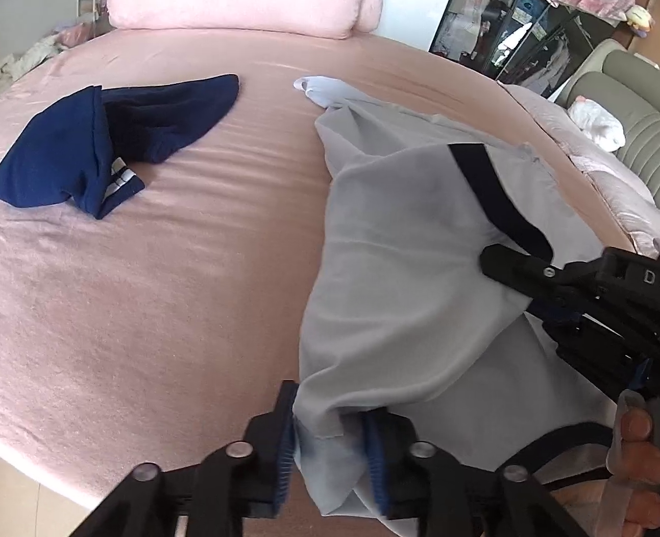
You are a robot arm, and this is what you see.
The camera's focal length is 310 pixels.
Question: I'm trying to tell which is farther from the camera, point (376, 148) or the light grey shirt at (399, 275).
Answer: Point (376, 148).

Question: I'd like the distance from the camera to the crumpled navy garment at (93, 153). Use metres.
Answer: ~0.150m.

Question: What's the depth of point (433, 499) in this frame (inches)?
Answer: ~2.0in.

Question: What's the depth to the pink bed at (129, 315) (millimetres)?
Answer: ~131mm.

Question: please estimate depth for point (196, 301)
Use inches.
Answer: ~5.7in.

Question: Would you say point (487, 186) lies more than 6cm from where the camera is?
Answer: Yep.

